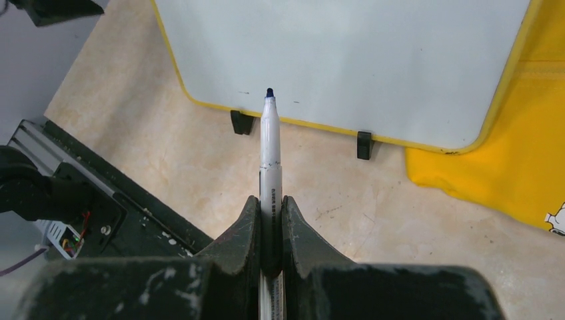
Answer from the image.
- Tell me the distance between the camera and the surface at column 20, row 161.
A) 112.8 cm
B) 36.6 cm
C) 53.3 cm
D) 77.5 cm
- B)
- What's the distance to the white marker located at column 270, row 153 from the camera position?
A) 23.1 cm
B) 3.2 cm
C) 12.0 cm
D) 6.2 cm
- C)
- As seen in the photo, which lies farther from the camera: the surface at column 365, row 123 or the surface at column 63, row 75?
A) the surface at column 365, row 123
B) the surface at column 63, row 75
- B)
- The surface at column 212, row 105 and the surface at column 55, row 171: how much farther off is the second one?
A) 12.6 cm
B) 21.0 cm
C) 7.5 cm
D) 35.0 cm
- A)
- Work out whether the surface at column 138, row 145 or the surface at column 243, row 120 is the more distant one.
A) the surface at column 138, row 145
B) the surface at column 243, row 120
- A)
